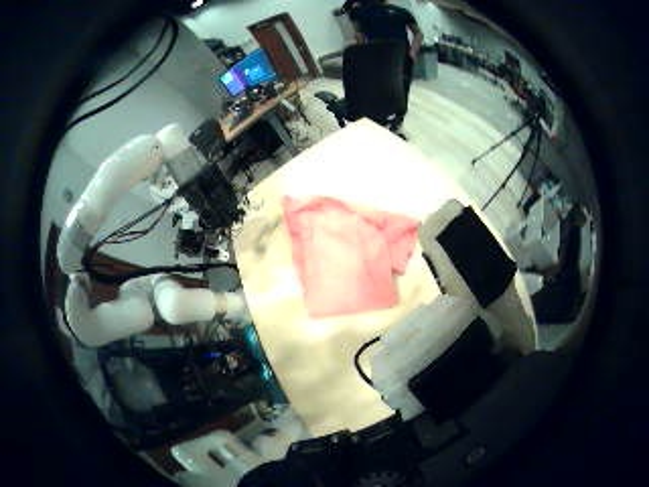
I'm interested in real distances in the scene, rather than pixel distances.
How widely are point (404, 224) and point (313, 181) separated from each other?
33.9 cm

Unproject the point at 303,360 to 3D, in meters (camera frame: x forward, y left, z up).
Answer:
(0.351, 0.045, -0.333)

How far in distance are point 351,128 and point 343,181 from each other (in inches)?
11.60

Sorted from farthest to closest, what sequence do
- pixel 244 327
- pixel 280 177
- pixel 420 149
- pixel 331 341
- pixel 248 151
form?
pixel 248 151
pixel 420 149
pixel 280 177
pixel 244 327
pixel 331 341

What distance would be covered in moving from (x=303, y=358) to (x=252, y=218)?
1.722ft

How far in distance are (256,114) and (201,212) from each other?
108.5 cm

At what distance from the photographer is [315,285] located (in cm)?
35.8

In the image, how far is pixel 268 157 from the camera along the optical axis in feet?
6.554

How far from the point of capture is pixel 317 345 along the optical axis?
0.353 m

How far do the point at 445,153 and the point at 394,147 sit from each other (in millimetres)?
1271

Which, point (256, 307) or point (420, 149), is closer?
point (256, 307)

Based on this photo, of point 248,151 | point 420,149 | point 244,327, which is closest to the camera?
point 244,327

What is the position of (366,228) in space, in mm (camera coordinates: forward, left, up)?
(353, -110, 26)

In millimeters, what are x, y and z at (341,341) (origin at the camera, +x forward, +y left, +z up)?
(337, -56, -258)

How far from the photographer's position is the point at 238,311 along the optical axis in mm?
447

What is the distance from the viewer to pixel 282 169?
0.614 m

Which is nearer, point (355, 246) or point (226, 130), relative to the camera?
point (355, 246)

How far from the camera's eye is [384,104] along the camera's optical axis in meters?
0.841

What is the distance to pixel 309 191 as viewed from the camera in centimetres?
51.8

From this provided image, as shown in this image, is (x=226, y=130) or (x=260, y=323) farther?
(x=226, y=130)

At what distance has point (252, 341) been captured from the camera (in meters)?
0.470

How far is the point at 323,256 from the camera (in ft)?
1.219

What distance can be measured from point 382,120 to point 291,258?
4.148ft
